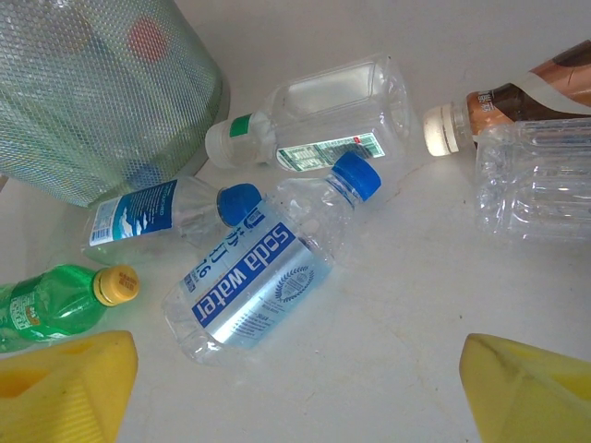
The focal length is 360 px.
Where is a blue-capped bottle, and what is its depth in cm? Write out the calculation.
Position in the image: (278, 254)
Endpoints: (182, 348), (368, 164)
Size in the image = sqrt((368 - 182)^2 + (348 - 164)^2) = 262 px
True size ≈ 15.9 cm
Depth = focal length * true size / size in the image = 360 * 15.9 / 262 = 21.8 cm
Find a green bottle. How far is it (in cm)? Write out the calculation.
Position in the image: (60, 304)
Endpoints: (56, 267), (74, 333)
Size in the image = sqrt((74 - 56)^2 + (333 - 267)^2) = 68 px
True size ≈ 5.6 cm
Depth = focal length * true size / size in the image = 360 * 5.6 / 68 = 29.6 cm
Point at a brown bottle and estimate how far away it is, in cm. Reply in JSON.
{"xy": [552, 91], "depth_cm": 19.1}
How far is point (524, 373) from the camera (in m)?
0.070
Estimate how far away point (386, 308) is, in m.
0.228
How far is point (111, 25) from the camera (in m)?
0.232
